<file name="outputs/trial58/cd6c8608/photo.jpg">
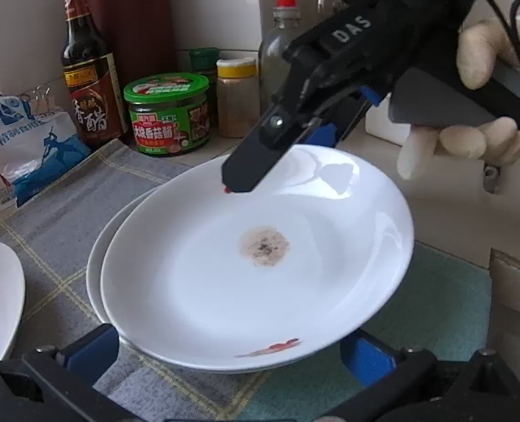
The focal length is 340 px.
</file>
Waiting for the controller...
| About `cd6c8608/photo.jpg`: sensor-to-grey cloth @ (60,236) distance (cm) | 26.9 |
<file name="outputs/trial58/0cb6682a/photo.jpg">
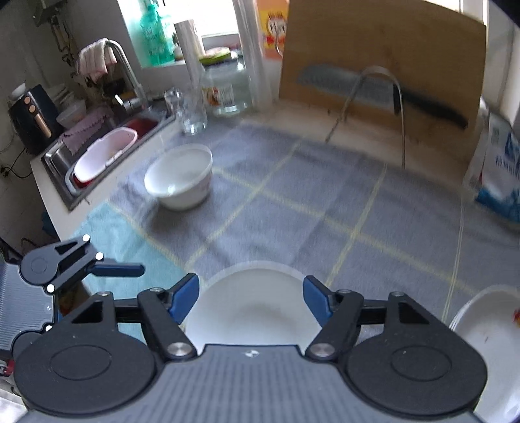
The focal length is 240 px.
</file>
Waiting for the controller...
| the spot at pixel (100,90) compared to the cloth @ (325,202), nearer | cloth @ (325,202) |
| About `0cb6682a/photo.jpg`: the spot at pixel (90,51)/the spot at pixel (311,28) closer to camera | spot at pixel (311,28) |
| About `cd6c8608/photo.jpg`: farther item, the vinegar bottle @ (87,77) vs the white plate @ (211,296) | vinegar bottle |
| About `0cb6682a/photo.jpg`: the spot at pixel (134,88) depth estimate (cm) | 62.2 |
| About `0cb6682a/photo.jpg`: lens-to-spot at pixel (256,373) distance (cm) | 4.9 |
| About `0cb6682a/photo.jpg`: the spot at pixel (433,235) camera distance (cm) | 25.8 |
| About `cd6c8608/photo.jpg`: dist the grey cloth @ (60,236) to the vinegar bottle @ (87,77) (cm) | 20.8 |
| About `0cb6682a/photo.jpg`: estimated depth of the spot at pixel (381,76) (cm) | 28.5 |
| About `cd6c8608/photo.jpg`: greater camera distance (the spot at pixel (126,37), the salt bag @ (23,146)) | spot at pixel (126,37) |
